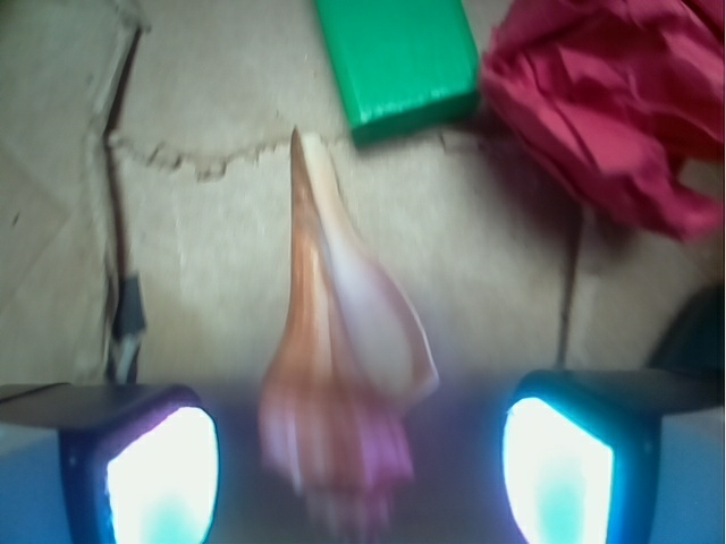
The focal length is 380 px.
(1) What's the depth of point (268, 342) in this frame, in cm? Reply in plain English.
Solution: The camera is separated from point (268, 342) by 8.6 centimeters.
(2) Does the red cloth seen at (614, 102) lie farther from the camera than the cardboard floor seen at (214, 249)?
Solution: No
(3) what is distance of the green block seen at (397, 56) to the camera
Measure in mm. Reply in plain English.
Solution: Seen from the camera, the green block seen at (397, 56) lies at a depth of 75 millimeters.
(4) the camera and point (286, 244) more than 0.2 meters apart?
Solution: No
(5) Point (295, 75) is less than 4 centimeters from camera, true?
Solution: No
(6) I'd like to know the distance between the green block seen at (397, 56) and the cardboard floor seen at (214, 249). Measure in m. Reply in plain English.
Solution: Measured in 3D, the distance from the green block seen at (397, 56) to the cardboard floor seen at (214, 249) is 0.058 meters.
